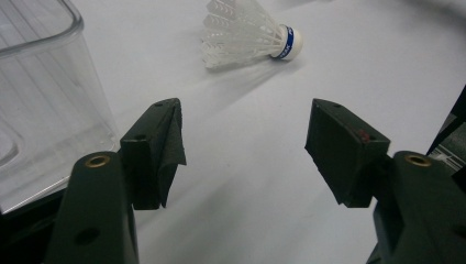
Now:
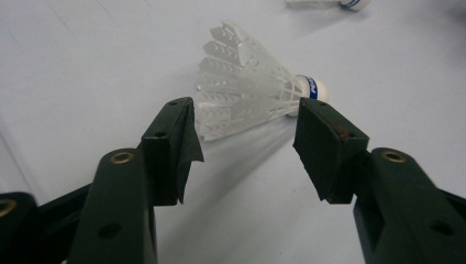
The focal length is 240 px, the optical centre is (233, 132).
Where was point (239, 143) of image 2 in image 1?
[236, 75]
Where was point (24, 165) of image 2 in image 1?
[76, 83]
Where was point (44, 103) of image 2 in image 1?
[86, 47]
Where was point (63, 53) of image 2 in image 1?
[96, 16]
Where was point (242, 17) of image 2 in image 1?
out of view
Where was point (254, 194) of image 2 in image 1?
[250, 106]
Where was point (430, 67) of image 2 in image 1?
[385, 33]
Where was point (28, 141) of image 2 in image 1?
[76, 69]
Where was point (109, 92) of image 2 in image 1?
[134, 41]
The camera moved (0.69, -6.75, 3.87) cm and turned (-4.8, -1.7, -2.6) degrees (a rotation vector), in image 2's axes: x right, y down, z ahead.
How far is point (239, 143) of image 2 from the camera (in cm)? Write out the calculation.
Match in image 1: (236, 75)
Lens distortion: small
With the camera's turn undone = (236, 75) rotated by (4.8, 1.7, 2.6) degrees = (246, 54)
Disparity in y = 54 − 143 = -89 px
Pixels from centre = 54 − 132 = -78 px
Depth = (focal length × move down − pixels from centre × move ahead) / disparity = (240 × (-6.75) − (-78) × 3.87) / (-89) = (-1620 − (-301.86)) / (-89) = -1318.14 / (-89) = 14.8 cm
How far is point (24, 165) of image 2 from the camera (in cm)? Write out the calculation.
Match in image 1: (76, 83)
Lens distortion: small
With the camera's turn undone = (76, 83) rotated by (4.8, 1.7, 2.6) degrees = (86, 56)
Disparity in y = 56 − 165 = -109 px
Pixels from centre = 56 − 132 = -76 px
Depth = (focal length × move down − pixels from centre × move ahead) / disparity = (240 × (-6.75) − (-76) × 3.87) / (-109) = (-1620 − (-294.12)) / (-109) = -1325.88 / (-109) = 12.2 cm
